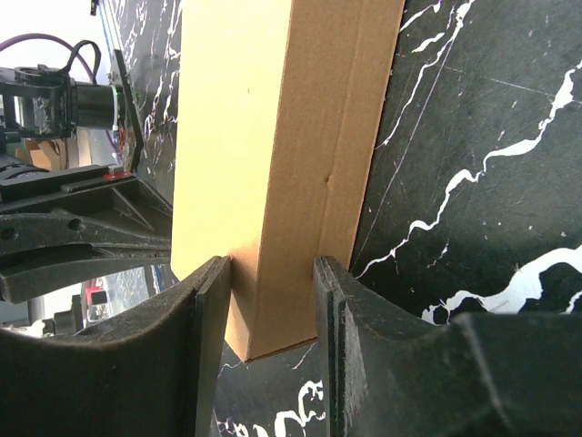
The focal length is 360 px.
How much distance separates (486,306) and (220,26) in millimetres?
142

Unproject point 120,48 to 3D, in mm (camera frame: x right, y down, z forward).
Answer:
(-255, -257, 527)

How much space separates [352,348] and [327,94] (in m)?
0.084

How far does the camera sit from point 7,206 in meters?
0.206

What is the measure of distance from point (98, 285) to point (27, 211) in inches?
29.75

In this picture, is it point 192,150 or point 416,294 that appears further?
point 192,150

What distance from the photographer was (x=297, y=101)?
4.60 inches

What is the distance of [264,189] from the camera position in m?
0.123

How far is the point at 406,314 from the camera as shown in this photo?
3.13 inches

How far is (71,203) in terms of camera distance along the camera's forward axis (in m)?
0.228

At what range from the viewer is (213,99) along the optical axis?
0.497ft

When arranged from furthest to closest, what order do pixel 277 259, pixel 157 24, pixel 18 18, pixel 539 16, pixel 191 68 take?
1. pixel 18 18
2. pixel 157 24
3. pixel 191 68
4. pixel 277 259
5. pixel 539 16

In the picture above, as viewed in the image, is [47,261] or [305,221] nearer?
[305,221]

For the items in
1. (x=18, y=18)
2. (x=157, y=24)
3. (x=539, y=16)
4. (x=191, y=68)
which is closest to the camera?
(x=539, y=16)

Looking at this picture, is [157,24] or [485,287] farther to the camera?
[157,24]

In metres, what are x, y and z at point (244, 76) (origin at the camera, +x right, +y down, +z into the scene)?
(-0.017, -0.053, 0.130)

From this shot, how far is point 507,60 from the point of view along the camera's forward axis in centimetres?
10.5

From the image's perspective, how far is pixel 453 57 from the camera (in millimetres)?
119

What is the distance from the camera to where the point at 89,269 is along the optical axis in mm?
227

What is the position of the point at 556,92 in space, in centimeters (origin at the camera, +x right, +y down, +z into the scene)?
(7.2, -3.5, 9.6)

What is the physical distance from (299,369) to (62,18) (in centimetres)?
79.3

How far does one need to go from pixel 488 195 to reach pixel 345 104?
0.057 meters

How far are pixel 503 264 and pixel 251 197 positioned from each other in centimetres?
8.6
